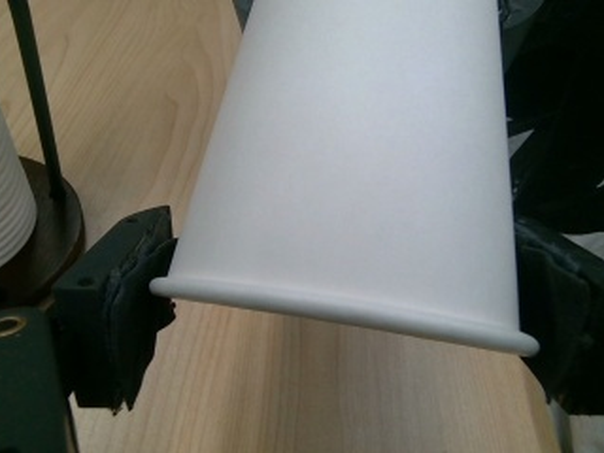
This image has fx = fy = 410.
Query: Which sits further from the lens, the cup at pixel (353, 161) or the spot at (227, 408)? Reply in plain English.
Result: Checking the spot at (227, 408) against the cup at pixel (353, 161), the farther from the camera turns out to be the spot at (227, 408).
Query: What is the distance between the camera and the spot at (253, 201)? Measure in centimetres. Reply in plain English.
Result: The spot at (253, 201) is at a depth of 6.0 cm.
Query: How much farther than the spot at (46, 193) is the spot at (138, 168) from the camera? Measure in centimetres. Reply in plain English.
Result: In this image, the spot at (138, 168) is behind the spot at (46, 193) by roughly 4.2 cm.
